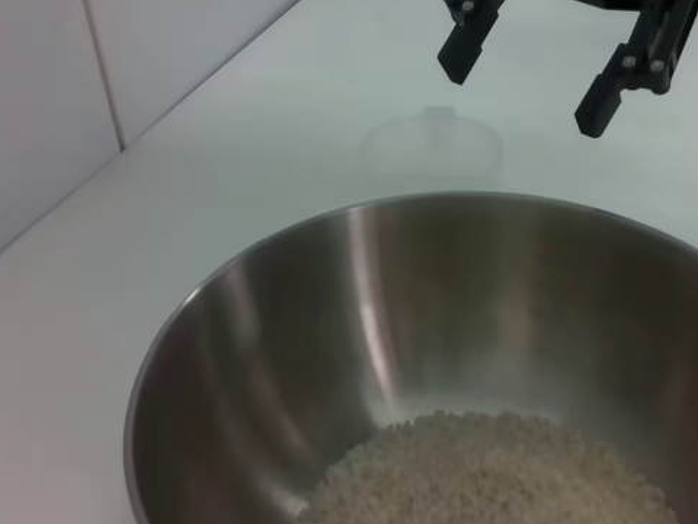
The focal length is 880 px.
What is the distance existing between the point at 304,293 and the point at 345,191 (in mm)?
183

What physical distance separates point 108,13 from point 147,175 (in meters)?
0.103

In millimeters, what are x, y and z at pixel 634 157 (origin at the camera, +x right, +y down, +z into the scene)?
(175, -64, 544)

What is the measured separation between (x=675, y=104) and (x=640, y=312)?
28.6cm

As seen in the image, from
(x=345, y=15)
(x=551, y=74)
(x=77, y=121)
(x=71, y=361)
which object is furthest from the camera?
(x=345, y=15)

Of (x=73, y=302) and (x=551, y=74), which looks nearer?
(x=73, y=302)

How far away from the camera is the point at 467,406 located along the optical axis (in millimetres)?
387

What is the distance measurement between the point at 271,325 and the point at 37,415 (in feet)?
0.432

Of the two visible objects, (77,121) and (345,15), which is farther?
(345,15)

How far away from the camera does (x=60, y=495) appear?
37.4 cm

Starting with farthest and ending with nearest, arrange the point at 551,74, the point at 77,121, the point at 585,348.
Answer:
the point at 551,74 → the point at 77,121 → the point at 585,348

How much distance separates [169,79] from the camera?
629 millimetres

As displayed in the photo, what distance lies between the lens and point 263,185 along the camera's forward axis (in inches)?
21.72

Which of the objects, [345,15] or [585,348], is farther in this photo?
[345,15]

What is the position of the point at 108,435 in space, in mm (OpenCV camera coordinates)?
(-107, 77, 398)

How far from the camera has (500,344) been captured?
0.389 metres

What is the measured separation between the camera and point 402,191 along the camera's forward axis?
1.756 ft

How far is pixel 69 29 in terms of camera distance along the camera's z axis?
0.522 m

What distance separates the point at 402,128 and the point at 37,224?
241mm

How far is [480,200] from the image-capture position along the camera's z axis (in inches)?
14.94

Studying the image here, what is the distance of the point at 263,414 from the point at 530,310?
122 mm

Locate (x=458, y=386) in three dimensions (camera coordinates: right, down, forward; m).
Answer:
(0.048, 0.055, 0.391)

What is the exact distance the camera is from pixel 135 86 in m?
0.594
